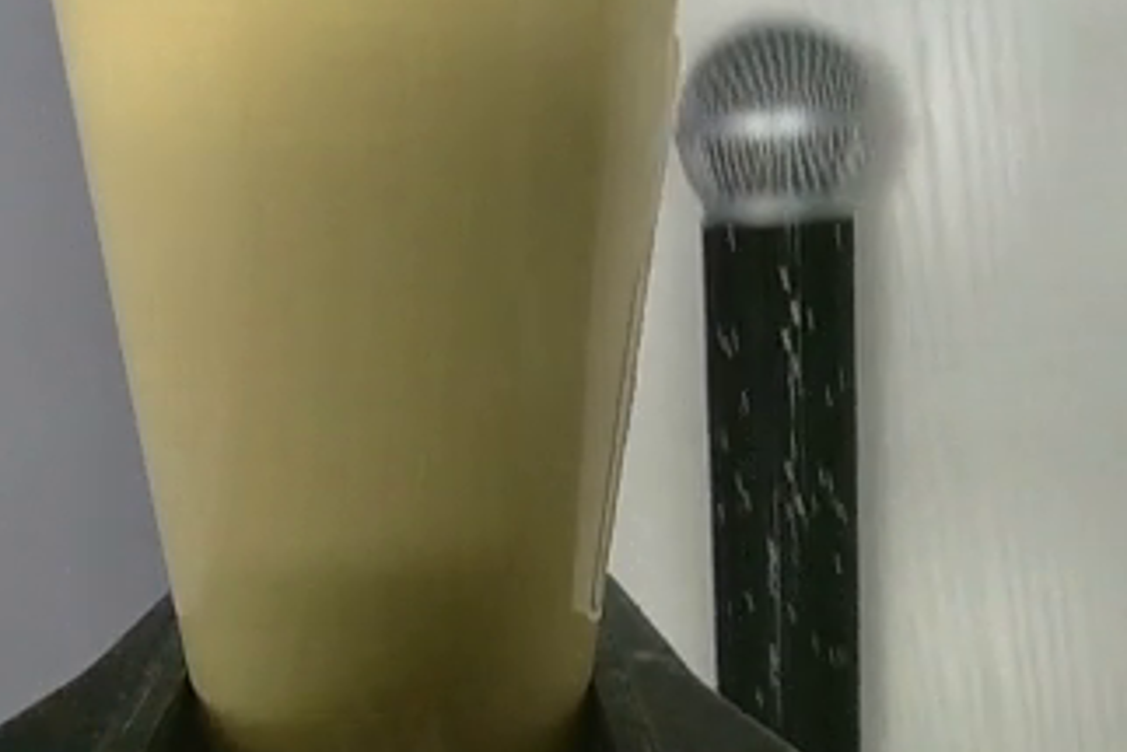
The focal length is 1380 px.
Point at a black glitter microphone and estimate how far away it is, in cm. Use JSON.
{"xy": [778, 92], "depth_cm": 33.8}
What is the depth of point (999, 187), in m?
0.358
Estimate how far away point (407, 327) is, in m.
0.076
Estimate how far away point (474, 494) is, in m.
0.085
